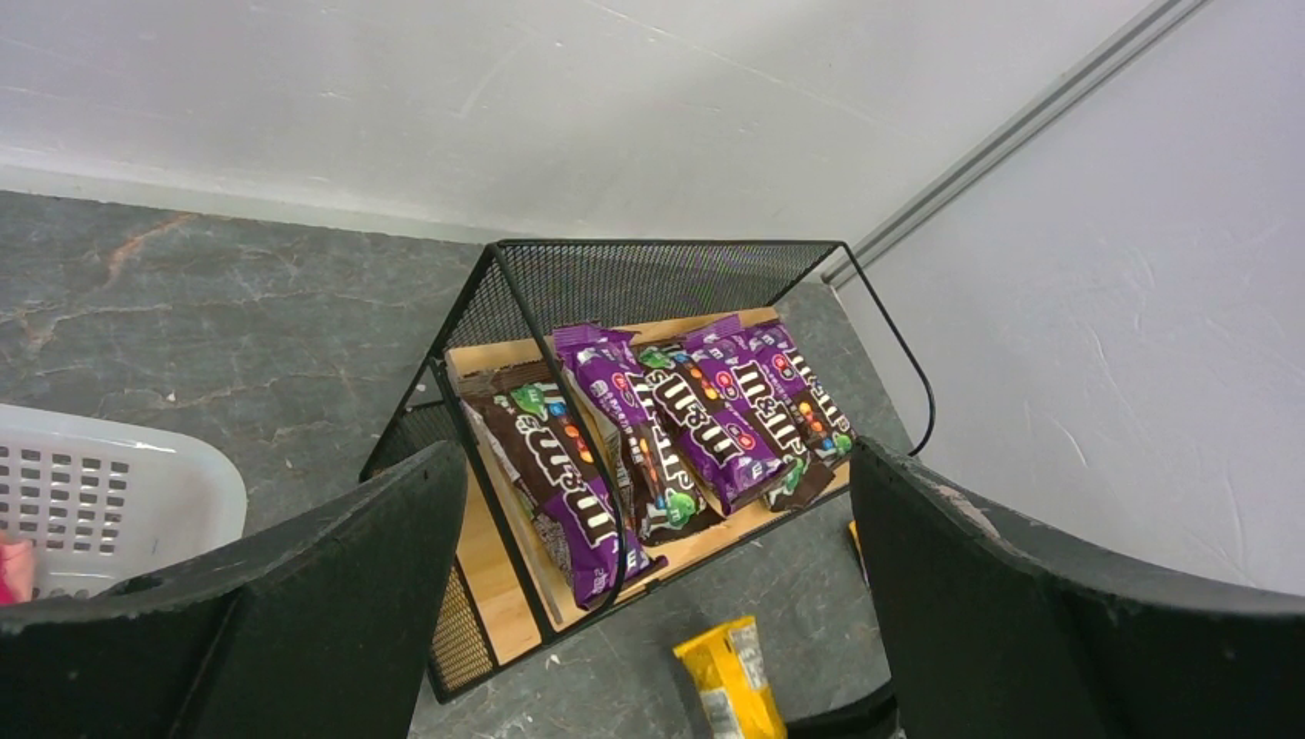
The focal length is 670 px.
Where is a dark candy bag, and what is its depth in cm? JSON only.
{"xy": [605, 373], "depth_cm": 35.7}
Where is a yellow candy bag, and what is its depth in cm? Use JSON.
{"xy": [717, 655], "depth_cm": 47.0}
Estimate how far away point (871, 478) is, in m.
0.134
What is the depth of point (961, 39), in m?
0.652
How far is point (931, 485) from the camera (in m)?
0.112
